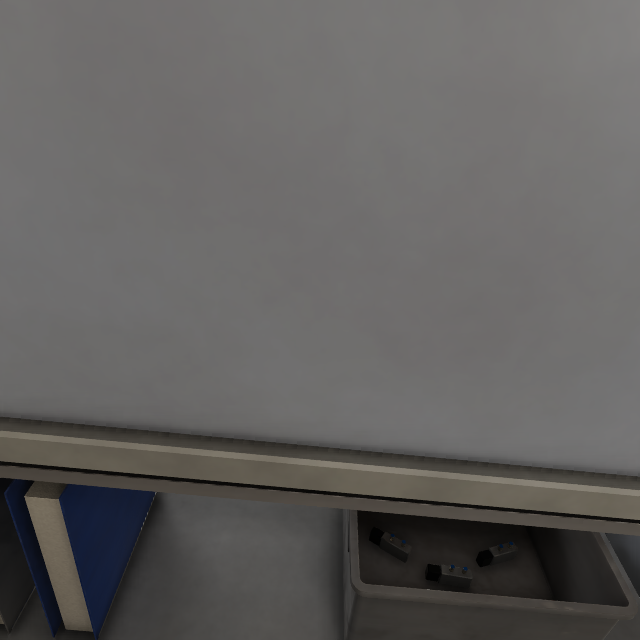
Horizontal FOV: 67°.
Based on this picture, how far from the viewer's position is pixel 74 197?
0.259 m

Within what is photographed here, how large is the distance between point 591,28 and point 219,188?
0.187 m

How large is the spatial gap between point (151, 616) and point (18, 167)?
2.485 feet

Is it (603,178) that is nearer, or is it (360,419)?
(603,178)

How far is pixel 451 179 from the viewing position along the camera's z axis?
0.813ft

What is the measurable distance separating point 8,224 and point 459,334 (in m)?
0.266

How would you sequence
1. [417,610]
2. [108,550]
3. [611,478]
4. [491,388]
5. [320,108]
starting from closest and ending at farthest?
[320,108]
[491,388]
[611,478]
[417,610]
[108,550]

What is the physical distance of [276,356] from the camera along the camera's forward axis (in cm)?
30.7

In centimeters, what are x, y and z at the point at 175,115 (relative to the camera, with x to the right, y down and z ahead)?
(-7.1, -10.0, 23.7)

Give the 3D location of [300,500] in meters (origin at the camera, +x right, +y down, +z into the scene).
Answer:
(-0.015, 0.142, 0.381)

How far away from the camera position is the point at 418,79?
225 mm

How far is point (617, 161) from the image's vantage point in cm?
24.1

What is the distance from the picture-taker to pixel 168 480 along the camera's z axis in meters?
0.375

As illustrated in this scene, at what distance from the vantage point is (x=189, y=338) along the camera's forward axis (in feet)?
0.990

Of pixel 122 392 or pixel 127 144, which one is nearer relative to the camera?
pixel 127 144

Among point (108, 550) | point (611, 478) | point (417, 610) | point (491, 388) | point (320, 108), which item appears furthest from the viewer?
point (108, 550)

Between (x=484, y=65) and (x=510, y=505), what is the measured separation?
286 millimetres

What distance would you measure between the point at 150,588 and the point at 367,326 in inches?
29.14

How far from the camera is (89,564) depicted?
669 millimetres

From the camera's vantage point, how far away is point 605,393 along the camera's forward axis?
31.3 cm

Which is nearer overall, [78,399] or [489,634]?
[78,399]

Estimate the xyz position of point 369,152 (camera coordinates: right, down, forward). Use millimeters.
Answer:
(25, -84, 242)

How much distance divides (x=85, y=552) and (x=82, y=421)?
42.2cm
